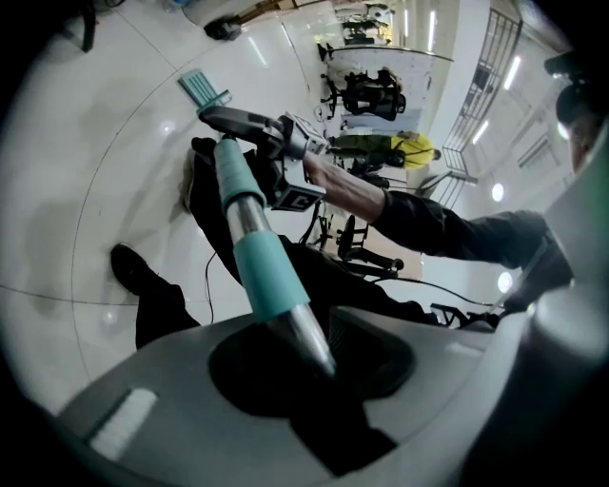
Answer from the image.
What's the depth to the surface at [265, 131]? ~6.0 inches
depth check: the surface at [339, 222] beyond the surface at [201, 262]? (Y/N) Y
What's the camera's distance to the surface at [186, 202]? ~14.9 inches
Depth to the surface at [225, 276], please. ~24.6 inches
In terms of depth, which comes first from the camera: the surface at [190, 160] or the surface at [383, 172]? the surface at [190, 160]
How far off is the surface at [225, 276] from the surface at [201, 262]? ~6.1 inches
